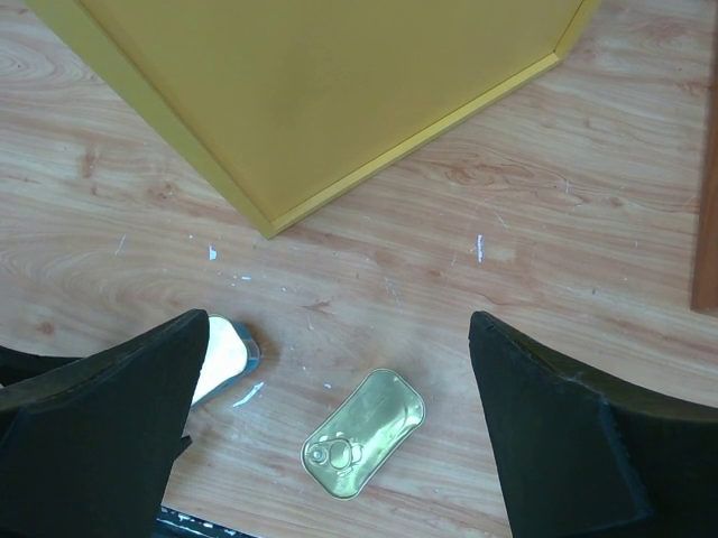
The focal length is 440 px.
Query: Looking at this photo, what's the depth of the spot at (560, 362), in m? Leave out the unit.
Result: 0.098
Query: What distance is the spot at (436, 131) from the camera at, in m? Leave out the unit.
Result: 0.415
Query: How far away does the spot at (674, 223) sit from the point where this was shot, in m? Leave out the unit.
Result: 0.398
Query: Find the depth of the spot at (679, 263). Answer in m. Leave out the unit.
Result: 0.391
